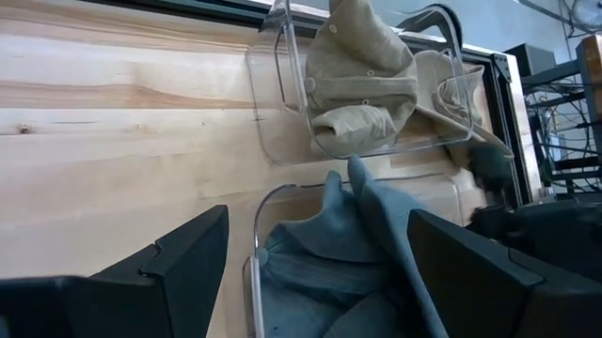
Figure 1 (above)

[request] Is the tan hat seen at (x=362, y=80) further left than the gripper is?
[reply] no
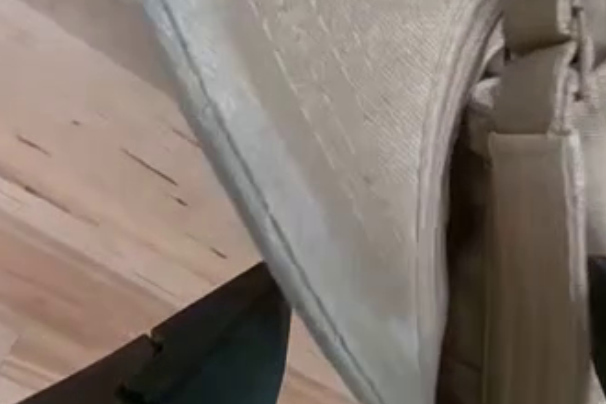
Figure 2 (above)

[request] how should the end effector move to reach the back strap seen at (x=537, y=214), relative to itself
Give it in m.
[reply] right 0.015 m, then up 0.014 m, then back 0.003 m
